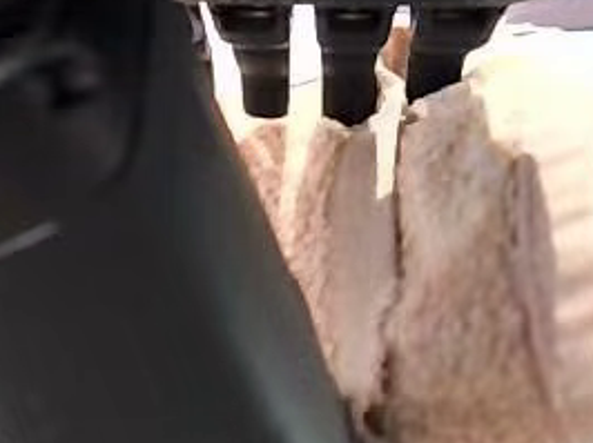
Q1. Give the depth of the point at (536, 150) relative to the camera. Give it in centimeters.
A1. 10.4 cm

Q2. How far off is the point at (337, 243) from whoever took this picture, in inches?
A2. 4.7 in

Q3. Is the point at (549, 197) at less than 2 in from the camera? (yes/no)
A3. no

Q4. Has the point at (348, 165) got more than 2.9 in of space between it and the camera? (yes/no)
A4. yes

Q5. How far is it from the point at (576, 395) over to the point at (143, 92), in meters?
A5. 0.070 m

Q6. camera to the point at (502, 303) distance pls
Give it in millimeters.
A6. 100 mm

